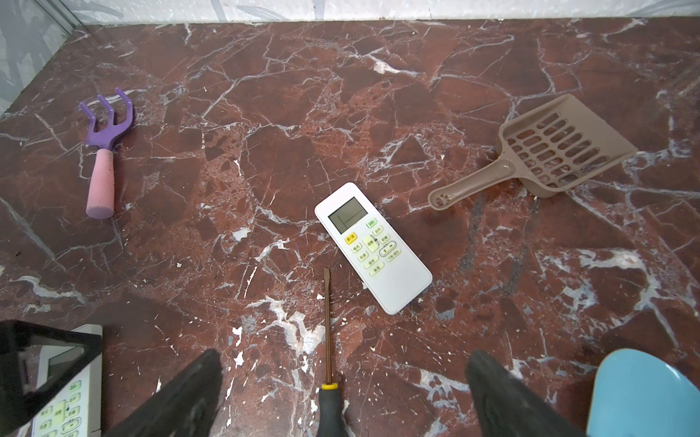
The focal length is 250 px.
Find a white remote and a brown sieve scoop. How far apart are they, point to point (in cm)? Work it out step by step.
White remote: pixel (395, 275), depth: about 23.3 cm
Brown sieve scoop: pixel (565, 144), depth: about 26.9 cm
Gap across the image: about 23.2 cm
Depth gap = 26.9 - 23.3 = 3.6 cm
Straight-line distance = sqrt(gap across the image^2 + depth gap^2) = sqrt(23.2^2 + 3.6^2) = 23.5 cm
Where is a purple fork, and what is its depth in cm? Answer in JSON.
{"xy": [100, 195], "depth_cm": 31.7}
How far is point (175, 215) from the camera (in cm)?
31.4
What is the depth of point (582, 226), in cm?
24.2
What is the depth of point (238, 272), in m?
0.273
